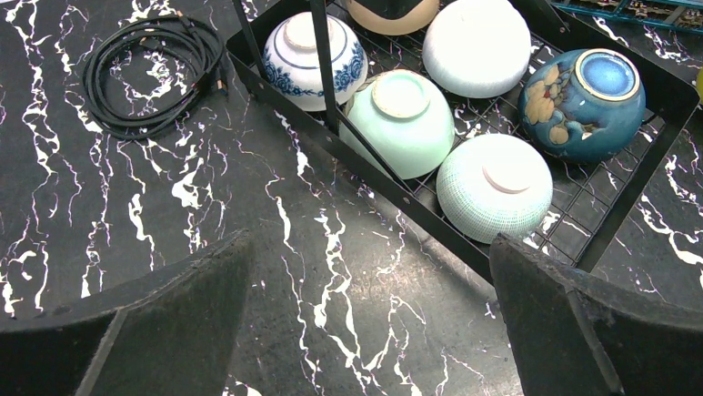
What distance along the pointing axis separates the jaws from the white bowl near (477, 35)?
Something like 11.3 inches.
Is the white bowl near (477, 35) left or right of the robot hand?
Should be right.
